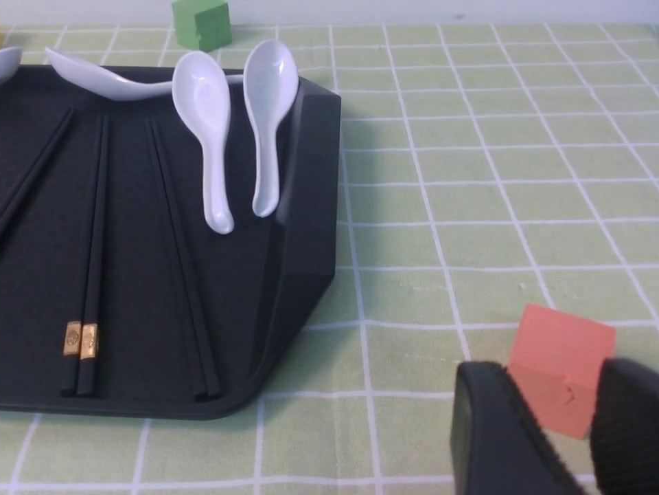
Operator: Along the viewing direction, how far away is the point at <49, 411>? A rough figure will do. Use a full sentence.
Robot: The point at <49, 411> sits 275 millimetres from the camera.
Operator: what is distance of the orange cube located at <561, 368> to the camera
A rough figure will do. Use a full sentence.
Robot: The orange cube located at <561, 368> appears at a camera distance of 274 millimetres.
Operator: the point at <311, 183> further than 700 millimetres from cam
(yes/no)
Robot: no
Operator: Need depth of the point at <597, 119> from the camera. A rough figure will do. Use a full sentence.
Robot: The point at <597, 119> has a depth from the camera of 494 millimetres.
